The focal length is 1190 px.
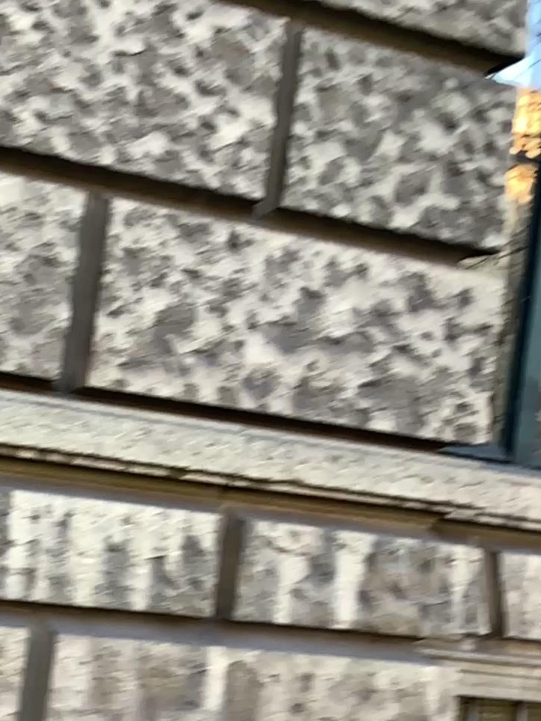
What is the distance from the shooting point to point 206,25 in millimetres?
2890

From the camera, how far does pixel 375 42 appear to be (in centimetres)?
307

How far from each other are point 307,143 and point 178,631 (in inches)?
48.4

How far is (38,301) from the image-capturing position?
2.69 meters

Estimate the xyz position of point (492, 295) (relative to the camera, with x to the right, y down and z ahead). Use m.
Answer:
(0.57, -0.17, 3.17)

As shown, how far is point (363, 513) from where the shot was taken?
302 cm

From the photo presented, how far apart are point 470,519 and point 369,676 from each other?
52cm

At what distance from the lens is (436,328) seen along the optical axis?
3.09 metres

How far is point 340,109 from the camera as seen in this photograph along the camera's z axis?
3.02 metres

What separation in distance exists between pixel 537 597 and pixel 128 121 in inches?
73.0

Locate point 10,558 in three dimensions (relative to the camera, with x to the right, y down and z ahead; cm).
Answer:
(-58, 44, 262)

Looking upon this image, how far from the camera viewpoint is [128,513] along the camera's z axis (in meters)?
2.75

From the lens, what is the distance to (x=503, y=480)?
10.5ft

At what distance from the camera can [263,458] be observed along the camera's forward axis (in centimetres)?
289

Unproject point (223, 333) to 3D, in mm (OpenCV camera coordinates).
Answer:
(-114, -62, 2876)
